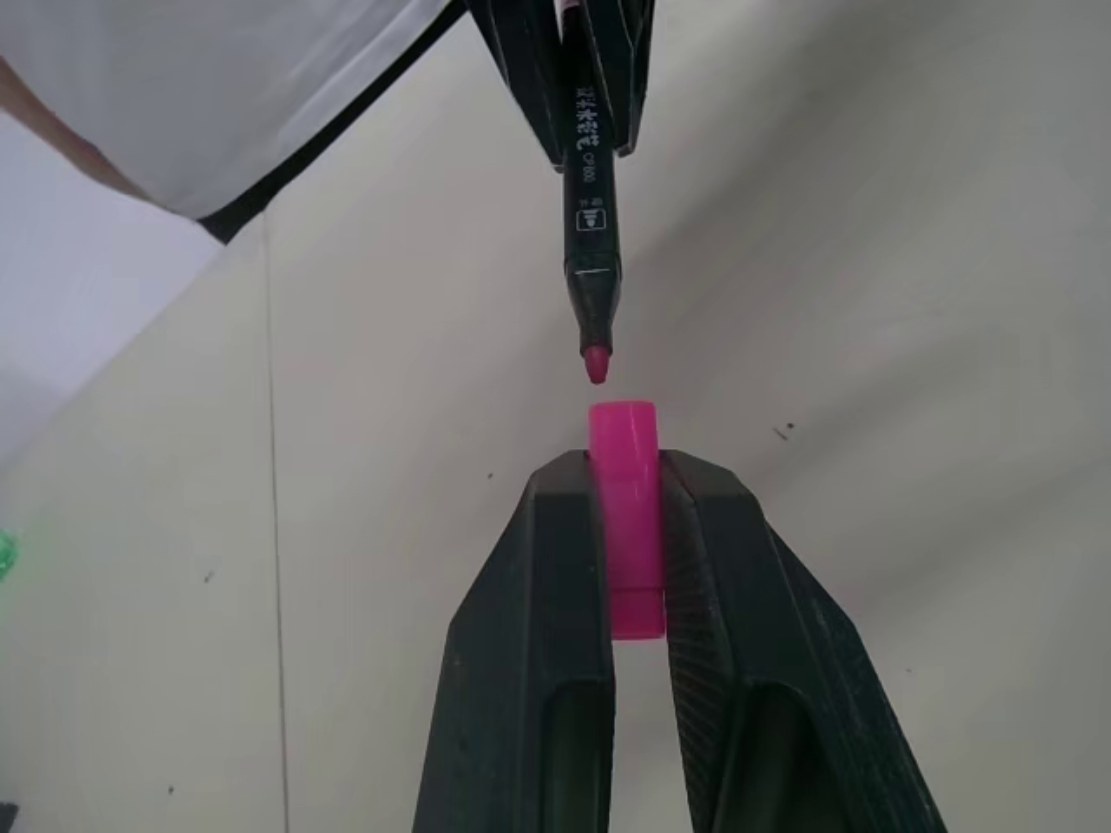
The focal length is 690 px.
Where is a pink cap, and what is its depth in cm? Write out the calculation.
Position in the image: (622, 426)
Edge pixels: (620, 401), (637, 637)
Apparent size = sqrt((637 - 620)^2 + (637 - 401)^2) = 237 px
Physical size: about 3.2 cm
Depth = focal length * physical size / apparent size = 690 * 3.2 / 237 = 9.3 cm
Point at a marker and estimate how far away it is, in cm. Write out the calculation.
Position in the image: (592, 250)
Edge pixels: (565, 193), (615, 192)
Apparent size = sqrt((615 - 565)^2 + (193 - 192)^2) = 50 px
Physical size: about 1.0 cm
Depth = focal length * physical size / apparent size = 690 * 1.0 / 50 = 13.8 cm
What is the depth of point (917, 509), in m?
0.16
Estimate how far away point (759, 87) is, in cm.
26.1
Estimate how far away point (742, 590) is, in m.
0.07
